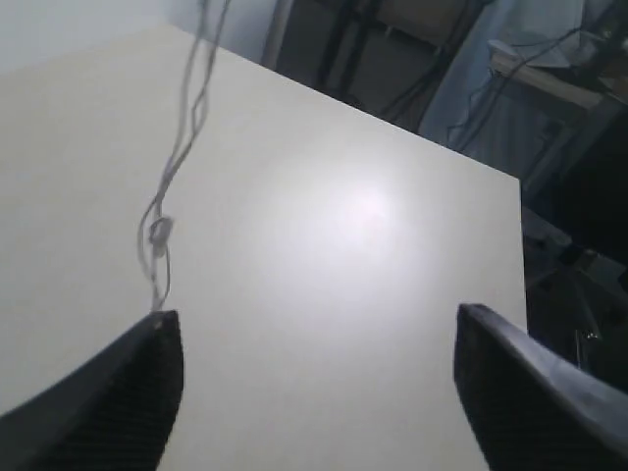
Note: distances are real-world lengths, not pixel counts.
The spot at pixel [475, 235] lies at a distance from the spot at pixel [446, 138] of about 116 centimetres.
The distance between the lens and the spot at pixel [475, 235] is 65 centimetres.
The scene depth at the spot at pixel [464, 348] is 11 centimetres.
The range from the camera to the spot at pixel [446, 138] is 174 centimetres.
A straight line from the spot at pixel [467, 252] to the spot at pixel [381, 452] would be 31 centimetres long.
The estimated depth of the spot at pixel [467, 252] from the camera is 61 centimetres.
